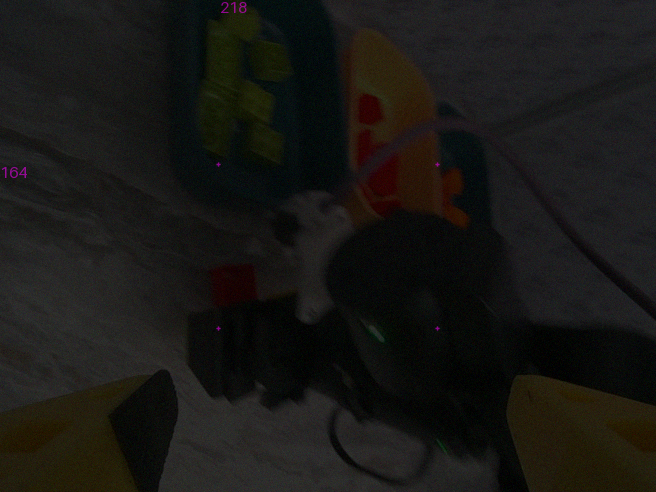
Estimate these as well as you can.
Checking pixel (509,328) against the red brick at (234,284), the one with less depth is pixel (509,328).
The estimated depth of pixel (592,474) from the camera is 6.3cm.
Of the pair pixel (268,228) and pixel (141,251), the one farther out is pixel (268,228).
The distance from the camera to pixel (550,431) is 7.5cm.
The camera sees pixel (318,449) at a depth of 38.0cm.
